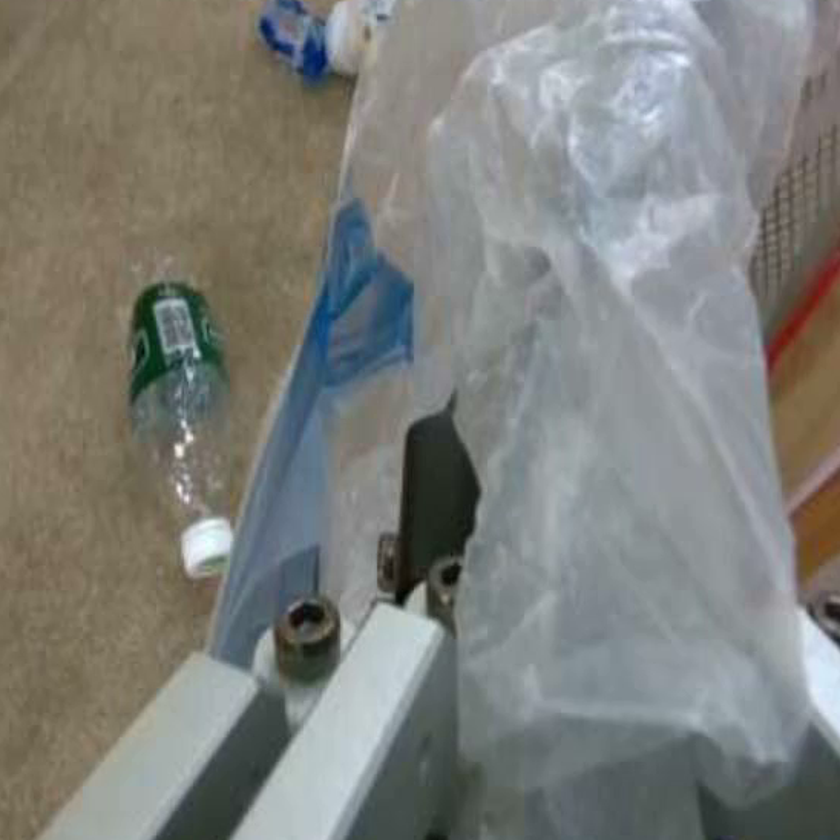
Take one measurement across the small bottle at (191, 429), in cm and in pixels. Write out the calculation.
Actual span ≈ 5.4 cm
Endpoints: (134, 431), (226, 429)
Span in the image = √((226 - 134)² + (431 - 429)²) = 92 px
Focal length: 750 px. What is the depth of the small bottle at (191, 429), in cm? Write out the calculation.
Distance = focal length × actual span / span in the image = 750 × 5.4 / 92 = 44.0 cm
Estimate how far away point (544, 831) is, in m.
0.082
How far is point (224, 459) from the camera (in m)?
0.462
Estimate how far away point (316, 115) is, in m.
0.617
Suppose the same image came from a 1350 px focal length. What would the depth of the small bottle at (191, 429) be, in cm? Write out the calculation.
Distance = focal length × actual span / span in the image = 1350 × 5.4 / 92 = 79.2 cm
